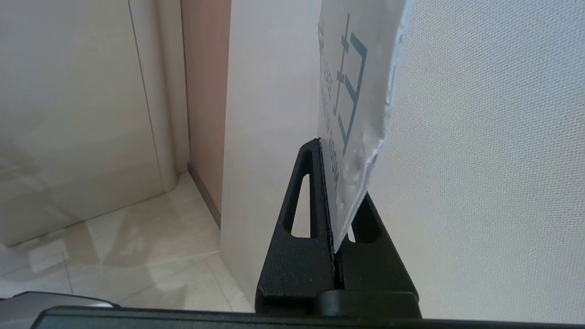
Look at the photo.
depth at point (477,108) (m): 0.168
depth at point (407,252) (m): 0.250
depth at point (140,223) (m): 0.851
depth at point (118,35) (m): 0.558
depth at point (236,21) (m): 0.346
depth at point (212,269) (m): 0.787
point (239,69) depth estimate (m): 0.381
